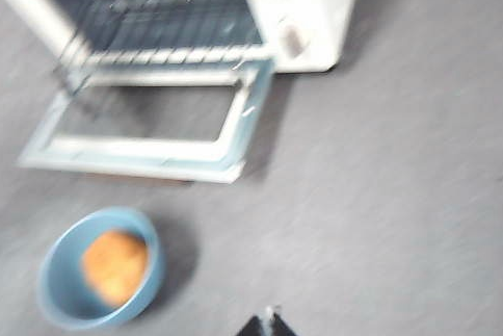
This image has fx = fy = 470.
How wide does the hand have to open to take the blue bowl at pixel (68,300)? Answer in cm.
My estimate is 12 cm.

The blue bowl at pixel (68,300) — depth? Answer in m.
The blue bowl at pixel (68,300) sits about 0.46 m away.

